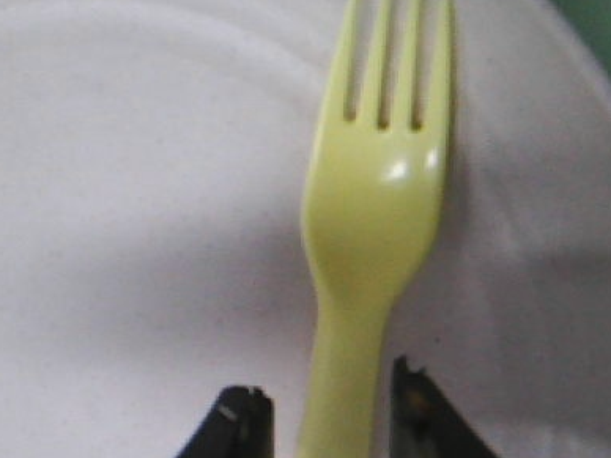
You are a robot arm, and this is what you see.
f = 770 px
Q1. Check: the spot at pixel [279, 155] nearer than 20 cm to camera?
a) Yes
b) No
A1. a)

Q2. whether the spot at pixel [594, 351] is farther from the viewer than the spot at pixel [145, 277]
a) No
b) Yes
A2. a)

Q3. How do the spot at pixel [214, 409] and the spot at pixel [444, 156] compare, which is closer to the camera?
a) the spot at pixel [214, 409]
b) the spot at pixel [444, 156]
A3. a)

